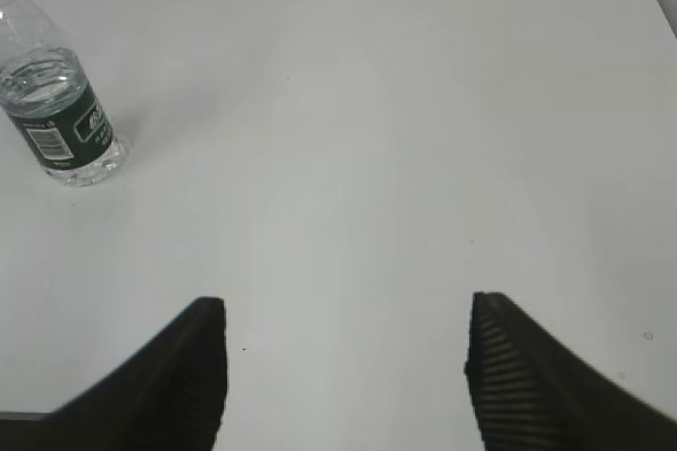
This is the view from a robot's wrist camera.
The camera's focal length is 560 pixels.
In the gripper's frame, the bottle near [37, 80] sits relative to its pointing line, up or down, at 0.1 in up.
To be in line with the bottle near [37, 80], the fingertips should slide 7.9 in left.
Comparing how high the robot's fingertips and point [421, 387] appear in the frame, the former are higher.
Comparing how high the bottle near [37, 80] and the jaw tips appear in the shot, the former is higher.
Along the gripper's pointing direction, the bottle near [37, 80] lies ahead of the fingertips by 11.1 in.
